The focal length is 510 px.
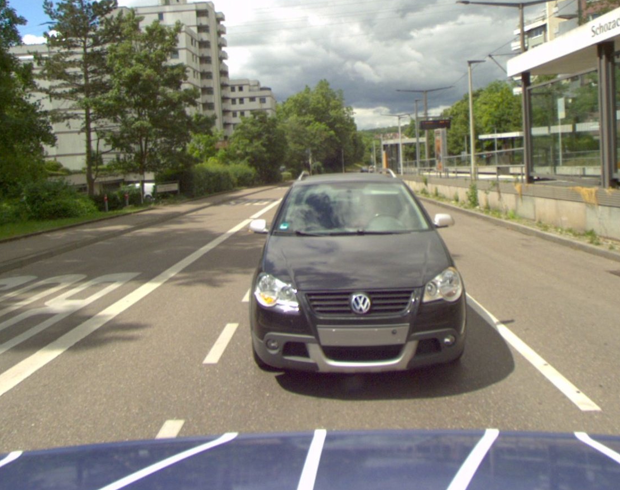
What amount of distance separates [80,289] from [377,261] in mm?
5612

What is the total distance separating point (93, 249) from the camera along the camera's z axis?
12043 mm

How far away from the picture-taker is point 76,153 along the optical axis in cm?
6171

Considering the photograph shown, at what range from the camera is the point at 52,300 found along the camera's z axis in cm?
736

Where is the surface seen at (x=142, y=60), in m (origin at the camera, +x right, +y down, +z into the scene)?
(-8.21, -9.05, 24.02)

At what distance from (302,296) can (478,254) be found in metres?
6.47

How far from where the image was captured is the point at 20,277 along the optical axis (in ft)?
29.7

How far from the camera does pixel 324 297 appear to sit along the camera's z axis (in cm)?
346

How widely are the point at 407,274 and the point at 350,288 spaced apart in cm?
46

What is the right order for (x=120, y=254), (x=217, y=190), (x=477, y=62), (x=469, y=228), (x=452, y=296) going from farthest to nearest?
(x=217, y=190)
(x=477, y=62)
(x=469, y=228)
(x=120, y=254)
(x=452, y=296)

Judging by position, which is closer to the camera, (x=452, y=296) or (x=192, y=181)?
(x=452, y=296)

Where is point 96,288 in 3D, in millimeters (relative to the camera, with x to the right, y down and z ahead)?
(-3229, 610, 7923)

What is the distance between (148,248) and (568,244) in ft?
29.1

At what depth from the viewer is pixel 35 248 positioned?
458 inches

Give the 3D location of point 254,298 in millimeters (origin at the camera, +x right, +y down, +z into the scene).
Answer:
(-373, 345, 3559)

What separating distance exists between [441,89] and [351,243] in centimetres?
5289

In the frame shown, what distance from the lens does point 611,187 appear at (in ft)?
28.2

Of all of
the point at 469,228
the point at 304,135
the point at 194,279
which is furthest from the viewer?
the point at 304,135

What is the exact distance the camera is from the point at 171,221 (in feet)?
58.9

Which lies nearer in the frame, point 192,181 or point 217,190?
point 192,181

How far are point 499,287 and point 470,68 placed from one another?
11.7m

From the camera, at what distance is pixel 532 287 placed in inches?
268
